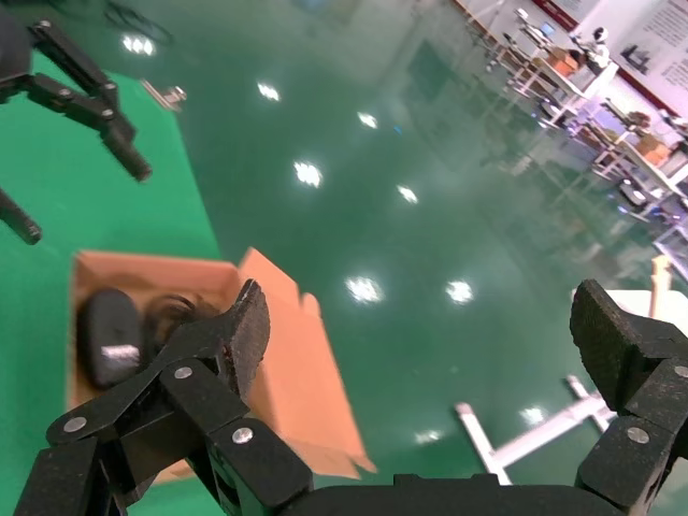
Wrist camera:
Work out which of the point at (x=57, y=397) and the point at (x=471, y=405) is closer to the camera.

The point at (x=57, y=397)

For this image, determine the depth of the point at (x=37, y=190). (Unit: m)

0.633 metres

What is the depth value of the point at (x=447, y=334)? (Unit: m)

0.881 metres

